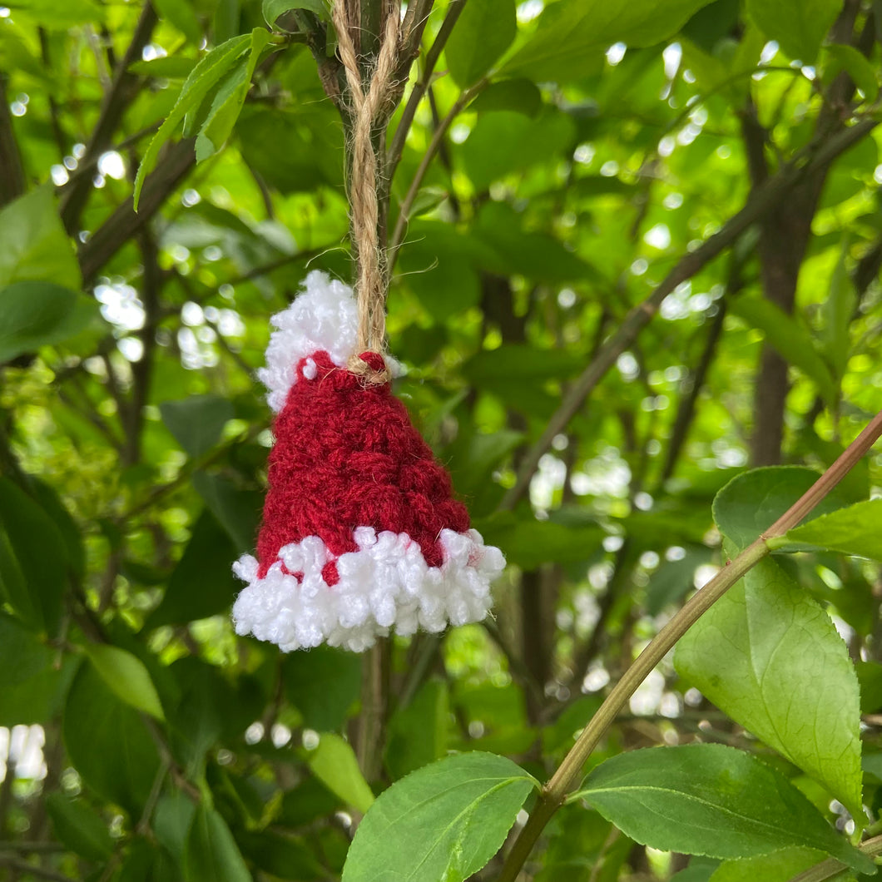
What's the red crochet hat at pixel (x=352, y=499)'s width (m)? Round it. 0.05
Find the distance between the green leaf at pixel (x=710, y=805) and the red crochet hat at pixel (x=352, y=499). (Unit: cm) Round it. 10
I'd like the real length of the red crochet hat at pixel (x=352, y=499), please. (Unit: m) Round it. 0.08
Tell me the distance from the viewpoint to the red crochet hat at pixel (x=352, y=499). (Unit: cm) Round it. 28
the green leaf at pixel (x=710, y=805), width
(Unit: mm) 22
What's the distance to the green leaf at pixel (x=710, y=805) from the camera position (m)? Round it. 0.26
